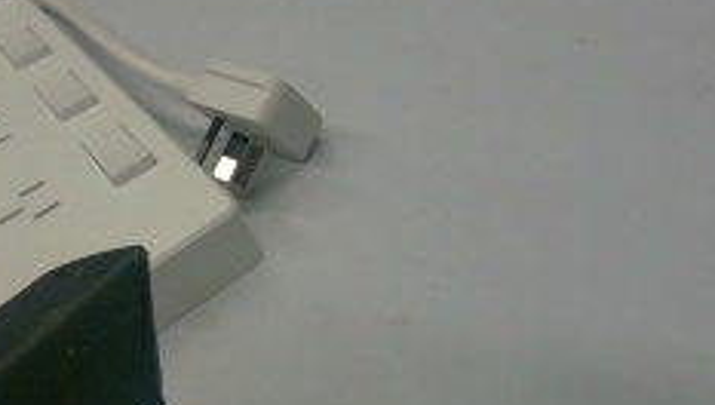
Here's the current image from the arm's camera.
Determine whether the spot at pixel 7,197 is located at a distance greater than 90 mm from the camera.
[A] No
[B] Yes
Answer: B
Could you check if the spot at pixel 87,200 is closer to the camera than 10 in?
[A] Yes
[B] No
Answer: A
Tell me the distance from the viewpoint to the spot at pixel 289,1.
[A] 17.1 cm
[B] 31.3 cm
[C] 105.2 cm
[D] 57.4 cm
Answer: B
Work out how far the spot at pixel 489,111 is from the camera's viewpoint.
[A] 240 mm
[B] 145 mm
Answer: A
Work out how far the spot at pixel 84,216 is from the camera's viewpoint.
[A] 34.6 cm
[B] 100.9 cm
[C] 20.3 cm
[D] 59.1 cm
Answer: C
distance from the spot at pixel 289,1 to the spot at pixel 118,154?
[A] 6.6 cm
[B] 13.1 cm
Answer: B
